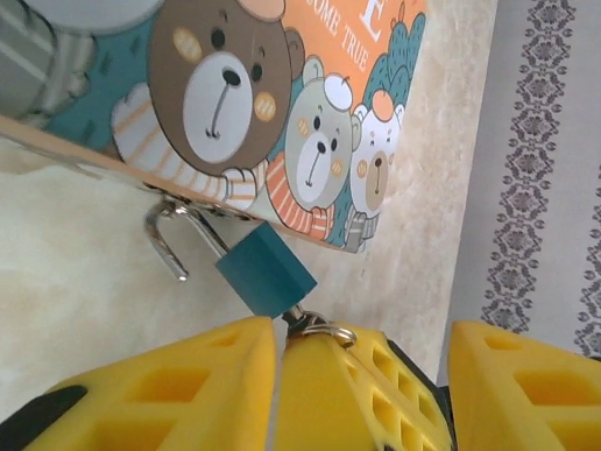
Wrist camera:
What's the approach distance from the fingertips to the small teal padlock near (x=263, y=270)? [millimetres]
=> Along where the gripper points, the separation between its tips and the small teal padlock near (x=263, y=270) is 35 mm.
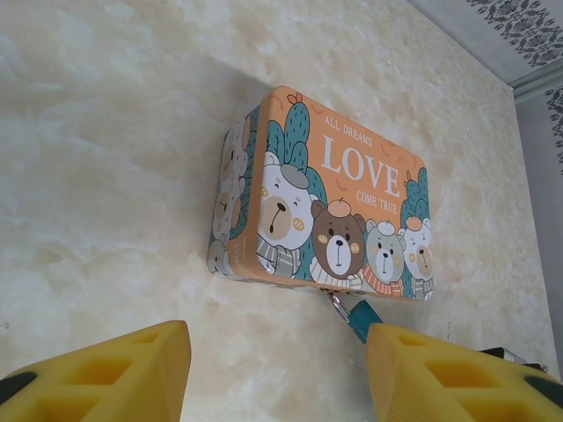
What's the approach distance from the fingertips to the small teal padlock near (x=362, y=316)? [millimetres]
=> Along where the gripper points, the separation between its tips and the small teal padlock near (x=362, y=316) is 152 mm.
